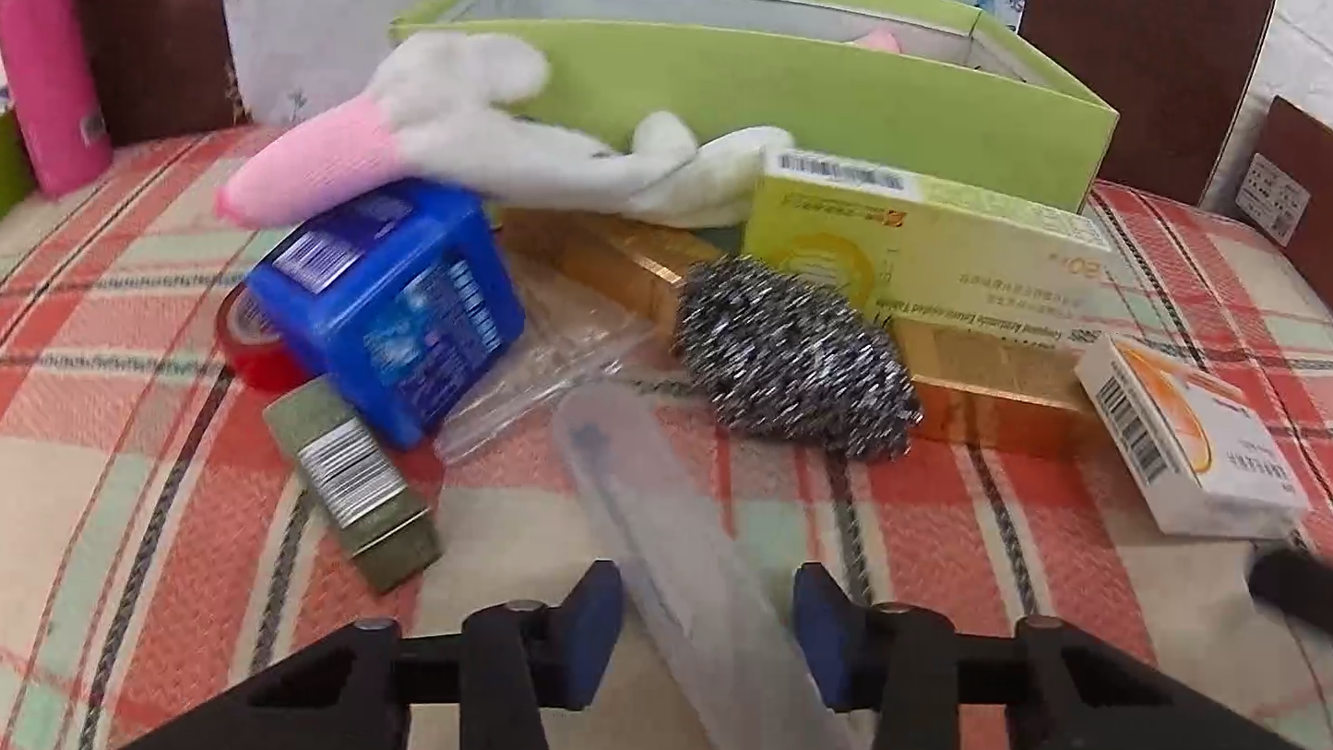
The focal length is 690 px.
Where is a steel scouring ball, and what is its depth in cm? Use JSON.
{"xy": [792, 361], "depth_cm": 17.4}
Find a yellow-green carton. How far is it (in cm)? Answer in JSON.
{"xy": [922, 250], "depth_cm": 19.5}
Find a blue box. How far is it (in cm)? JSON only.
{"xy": [396, 305], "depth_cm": 15.2}
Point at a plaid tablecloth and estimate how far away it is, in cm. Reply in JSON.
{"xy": [147, 342], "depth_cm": 19.6}
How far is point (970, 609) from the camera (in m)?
0.17
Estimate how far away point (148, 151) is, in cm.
31.1
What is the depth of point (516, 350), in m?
0.20
